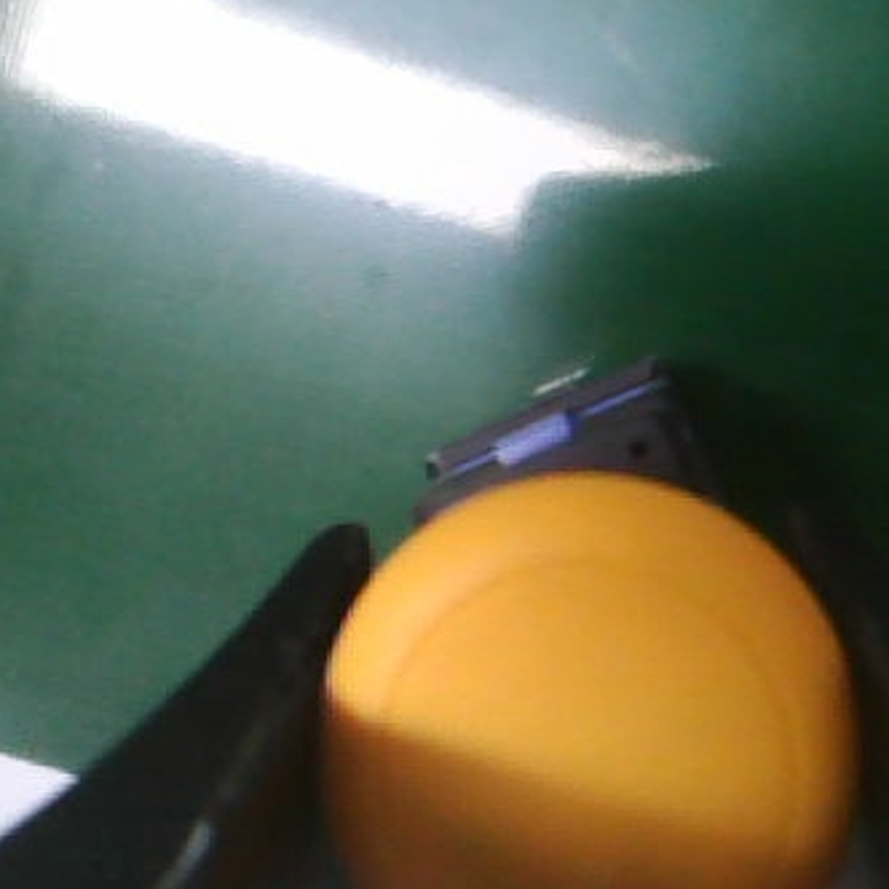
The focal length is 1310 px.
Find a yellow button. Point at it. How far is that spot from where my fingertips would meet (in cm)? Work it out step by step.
Where the fingertips would meet: pixel (589, 619), depth: about 11.7 cm
Yellow button: pixel (593, 726), depth: about 8.3 cm
Forward = object depth - fingertip depth = 8.3 - 11.7 = -3.4 cm
Right of the fingertips: about 0.0 cm
Down from the fingertips: about -0.3 cm
Straight-line distance = sqrt(forward^2 + right^2 + down^2) = sqrt((-3.4)^2 + 0.0^2 + (-0.3)^2) = 3.4 cm
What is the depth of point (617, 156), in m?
0.16
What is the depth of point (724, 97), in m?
0.16
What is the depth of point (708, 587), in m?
0.09
